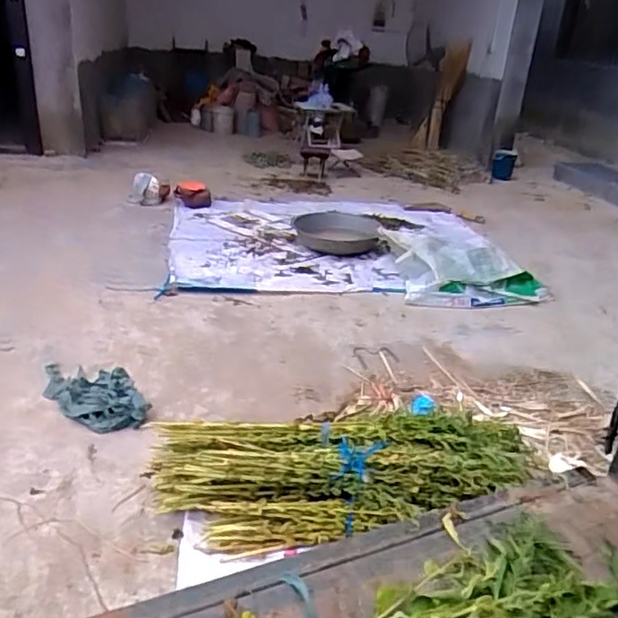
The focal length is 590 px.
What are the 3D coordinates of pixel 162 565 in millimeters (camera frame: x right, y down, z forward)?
(-391, 685, 1583)

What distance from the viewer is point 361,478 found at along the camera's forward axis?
167.7 centimetres

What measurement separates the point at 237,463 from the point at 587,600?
3.250ft

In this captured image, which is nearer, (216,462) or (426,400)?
(216,462)

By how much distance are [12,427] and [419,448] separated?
1.352 metres

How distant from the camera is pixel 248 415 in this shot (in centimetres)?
214.8

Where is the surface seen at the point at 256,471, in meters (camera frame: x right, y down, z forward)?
(-0.148, 0.458, 1.672)

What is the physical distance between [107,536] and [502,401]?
5.061 feet

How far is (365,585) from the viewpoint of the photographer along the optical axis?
35.99 inches

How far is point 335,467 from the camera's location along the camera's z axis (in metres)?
1.684

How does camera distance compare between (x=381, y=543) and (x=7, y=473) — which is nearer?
(x=381, y=543)

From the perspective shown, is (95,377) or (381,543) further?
(95,377)

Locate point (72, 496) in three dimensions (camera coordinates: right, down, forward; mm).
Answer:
(-705, 559, 1765)

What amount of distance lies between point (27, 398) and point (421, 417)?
4.741ft

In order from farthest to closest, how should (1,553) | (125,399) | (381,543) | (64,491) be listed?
(125,399) → (64,491) → (1,553) → (381,543)

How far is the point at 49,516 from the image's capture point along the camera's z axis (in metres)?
1.698

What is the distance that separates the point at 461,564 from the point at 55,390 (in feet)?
5.690

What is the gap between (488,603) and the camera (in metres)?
0.859

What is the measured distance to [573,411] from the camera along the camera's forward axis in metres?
2.339

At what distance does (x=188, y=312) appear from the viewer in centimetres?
288.0

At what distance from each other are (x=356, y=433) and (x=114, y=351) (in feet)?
4.006

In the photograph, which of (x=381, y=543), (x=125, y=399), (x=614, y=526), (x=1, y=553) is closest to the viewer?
(x=381, y=543)

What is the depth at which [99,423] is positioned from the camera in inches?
81.05
